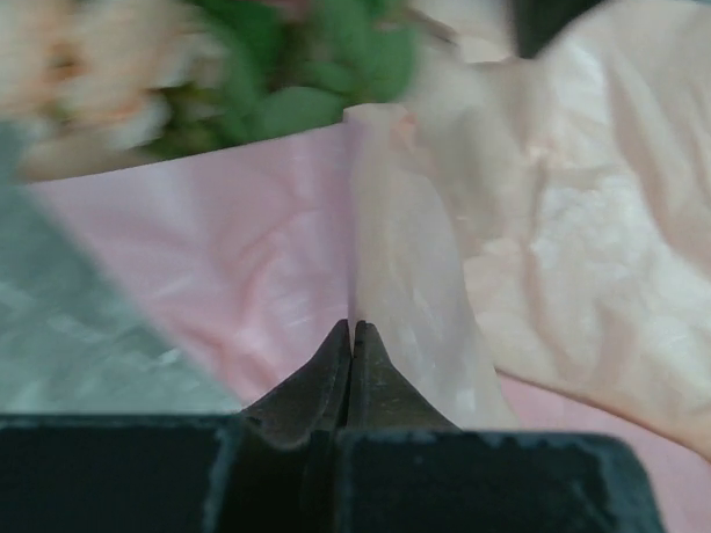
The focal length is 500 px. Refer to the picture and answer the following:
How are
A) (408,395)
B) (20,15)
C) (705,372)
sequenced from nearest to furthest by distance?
1. (408,395)
2. (20,15)
3. (705,372)

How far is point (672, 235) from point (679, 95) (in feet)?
0.283

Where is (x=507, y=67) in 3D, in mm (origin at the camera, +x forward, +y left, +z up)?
(287, -88, 115)

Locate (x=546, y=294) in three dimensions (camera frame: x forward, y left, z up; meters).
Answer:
(0.296, -0.116, -0.017)

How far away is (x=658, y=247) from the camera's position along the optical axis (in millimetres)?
302

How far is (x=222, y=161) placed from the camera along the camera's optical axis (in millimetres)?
239

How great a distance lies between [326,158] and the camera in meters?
0.264

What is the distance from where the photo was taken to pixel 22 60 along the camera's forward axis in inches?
8.31

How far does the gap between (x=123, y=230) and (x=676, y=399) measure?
1.081 feet

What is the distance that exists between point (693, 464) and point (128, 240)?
0.353 m

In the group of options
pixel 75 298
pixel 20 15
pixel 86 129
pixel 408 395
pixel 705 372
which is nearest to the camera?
pixel 408 395

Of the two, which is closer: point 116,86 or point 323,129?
point 116,86

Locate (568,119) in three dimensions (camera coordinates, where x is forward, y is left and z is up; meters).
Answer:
(0.293, -0.127, 0.087)

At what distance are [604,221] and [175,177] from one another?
0.789ft

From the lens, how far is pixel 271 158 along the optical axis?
25.2cm

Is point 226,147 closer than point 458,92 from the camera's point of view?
Yes

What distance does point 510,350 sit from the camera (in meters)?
0.297

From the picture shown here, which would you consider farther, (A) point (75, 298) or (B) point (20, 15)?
(A) point (75, 298)

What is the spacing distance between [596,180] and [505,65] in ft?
0.286

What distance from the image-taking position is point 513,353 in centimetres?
29.7

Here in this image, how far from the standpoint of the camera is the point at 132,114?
0.728 ft

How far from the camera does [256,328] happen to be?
0.272 meters

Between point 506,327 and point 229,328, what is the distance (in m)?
0.160
